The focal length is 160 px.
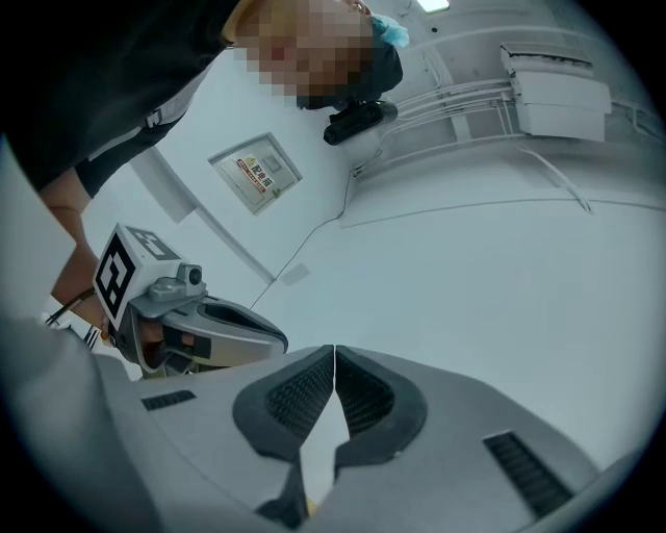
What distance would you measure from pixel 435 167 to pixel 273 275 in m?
1.67

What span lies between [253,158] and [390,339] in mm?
1326

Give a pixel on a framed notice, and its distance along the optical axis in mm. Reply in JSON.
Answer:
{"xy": [257, 168], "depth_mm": 925}

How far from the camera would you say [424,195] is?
3.207 ft

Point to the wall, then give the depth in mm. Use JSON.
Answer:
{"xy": [467, 270], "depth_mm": 493}

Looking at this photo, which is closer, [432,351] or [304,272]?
[432,351]

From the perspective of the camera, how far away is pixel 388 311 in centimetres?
57.5

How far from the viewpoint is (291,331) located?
0.77 meters

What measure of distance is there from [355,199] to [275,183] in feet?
2.77

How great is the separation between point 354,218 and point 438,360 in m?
1.14

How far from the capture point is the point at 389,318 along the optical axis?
553mm

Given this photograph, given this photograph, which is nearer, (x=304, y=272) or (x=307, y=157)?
(x=304, y=272)

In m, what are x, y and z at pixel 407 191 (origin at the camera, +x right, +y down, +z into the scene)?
(0.578, -0.620, 1.134)

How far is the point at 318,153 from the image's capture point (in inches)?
51.54

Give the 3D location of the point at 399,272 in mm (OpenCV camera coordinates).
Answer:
(283, 20, 675)

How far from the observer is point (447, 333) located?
0.41m

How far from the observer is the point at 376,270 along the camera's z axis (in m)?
0.76

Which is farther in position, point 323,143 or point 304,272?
point 323,143

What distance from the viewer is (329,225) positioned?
124.1cm
